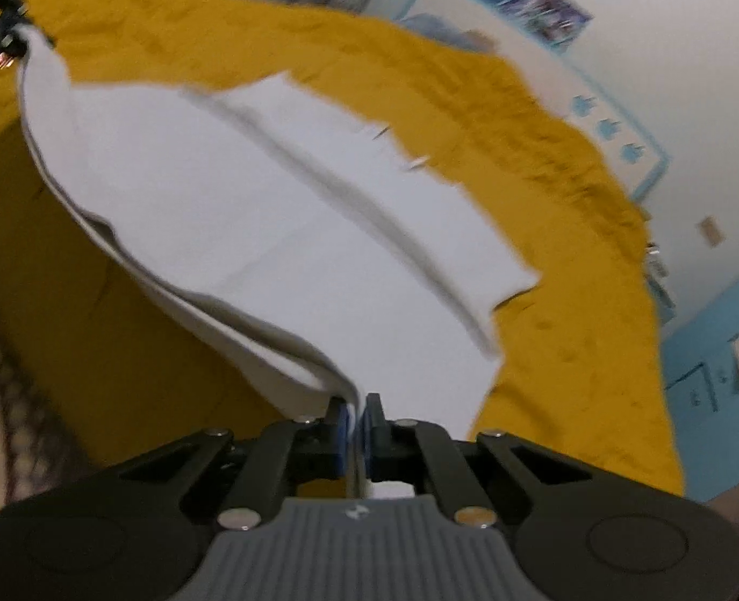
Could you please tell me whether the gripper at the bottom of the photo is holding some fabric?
Yes, it is.
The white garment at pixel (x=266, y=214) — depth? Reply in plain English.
Relative to the camera, the white garment at pixel (x=266, y=214) sits at a depth of 0.357 meters.
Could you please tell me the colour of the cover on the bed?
The cover on the bed is a mustard yellow.
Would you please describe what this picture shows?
A dark gripper pinches the edge of a white piece of fabric that looks like a garment, spread over a bed, with a pale wall and some blue furniture in the background.
